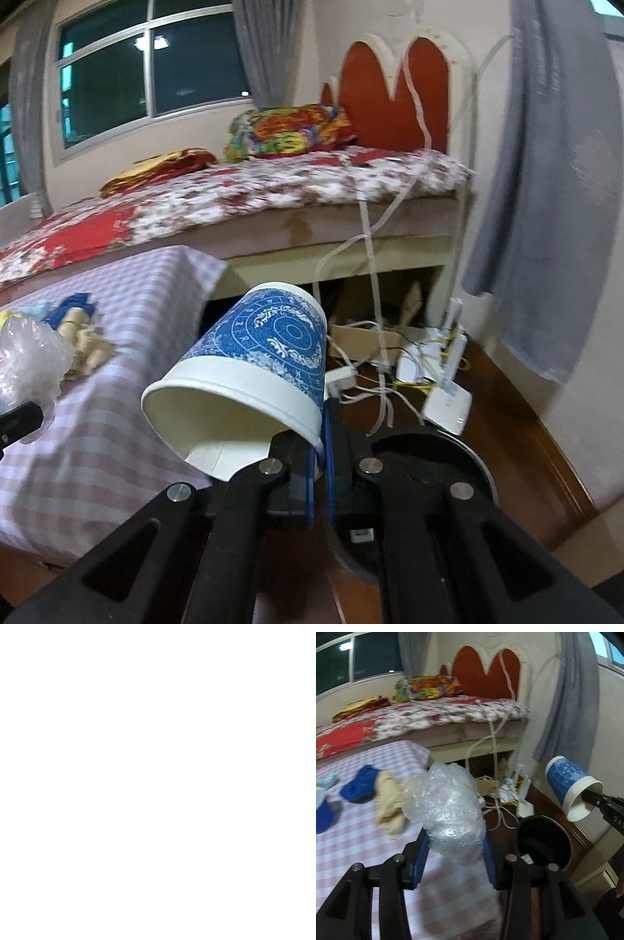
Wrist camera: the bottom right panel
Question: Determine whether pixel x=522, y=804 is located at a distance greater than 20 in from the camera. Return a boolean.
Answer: True

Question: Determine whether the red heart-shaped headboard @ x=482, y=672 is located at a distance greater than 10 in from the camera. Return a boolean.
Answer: True

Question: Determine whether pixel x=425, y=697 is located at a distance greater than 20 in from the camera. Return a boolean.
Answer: True

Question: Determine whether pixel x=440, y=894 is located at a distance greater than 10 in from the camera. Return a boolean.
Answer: False

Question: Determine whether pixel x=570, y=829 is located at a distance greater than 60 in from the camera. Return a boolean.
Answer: False

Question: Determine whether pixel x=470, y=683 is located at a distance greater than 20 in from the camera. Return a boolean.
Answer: True

